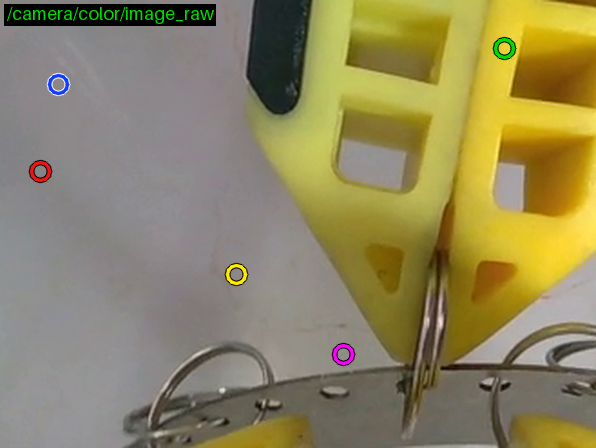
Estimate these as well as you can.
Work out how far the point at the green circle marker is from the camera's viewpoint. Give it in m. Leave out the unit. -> 0.075
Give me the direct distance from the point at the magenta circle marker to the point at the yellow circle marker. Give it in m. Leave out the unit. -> 0.072
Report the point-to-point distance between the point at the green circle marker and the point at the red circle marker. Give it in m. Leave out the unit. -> 0.407
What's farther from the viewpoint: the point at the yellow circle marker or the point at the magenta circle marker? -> point at the yellow circle marker
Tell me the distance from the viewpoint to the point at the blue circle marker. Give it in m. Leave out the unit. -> 0.504
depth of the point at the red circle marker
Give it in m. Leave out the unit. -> 0.443
